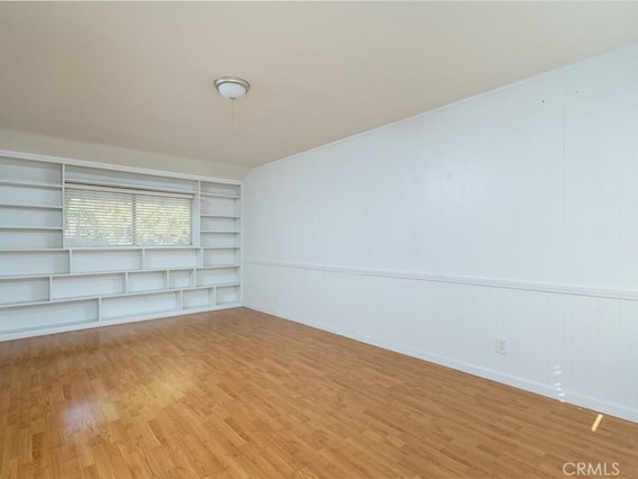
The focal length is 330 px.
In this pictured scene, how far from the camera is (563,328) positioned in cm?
263

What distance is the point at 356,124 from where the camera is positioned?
149 inches

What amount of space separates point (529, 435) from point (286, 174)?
4317mm

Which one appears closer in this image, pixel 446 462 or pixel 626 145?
pixel 446 462

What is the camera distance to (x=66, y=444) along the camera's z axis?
194 cm

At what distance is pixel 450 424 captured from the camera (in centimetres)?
225

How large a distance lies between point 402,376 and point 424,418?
2.39 feet

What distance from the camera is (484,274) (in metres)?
3.06

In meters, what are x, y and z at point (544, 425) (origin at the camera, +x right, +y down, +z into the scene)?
(1.49, 1.23, 2.26)

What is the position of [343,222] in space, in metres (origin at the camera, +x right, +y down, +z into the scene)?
(0.31, -0.23, 4.38)

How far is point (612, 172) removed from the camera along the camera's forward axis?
2436 mm

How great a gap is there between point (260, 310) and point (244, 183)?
7.83 ft

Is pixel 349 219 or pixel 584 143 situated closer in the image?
pixel 584 143

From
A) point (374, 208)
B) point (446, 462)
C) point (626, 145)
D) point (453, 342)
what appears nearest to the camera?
point (446, 462)

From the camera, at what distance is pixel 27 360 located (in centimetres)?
332

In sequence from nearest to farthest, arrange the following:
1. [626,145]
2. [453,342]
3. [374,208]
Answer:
[626,145], [453,342], [374,208]

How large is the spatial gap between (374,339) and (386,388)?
117cm

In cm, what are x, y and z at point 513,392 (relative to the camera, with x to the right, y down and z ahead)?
(156, 123, 273)

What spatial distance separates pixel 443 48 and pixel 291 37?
1.03 m

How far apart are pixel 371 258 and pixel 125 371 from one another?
2.83 metres

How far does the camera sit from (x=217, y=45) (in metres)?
2.21

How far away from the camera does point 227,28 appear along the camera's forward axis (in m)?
2.03

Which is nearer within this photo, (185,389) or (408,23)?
(408,23)
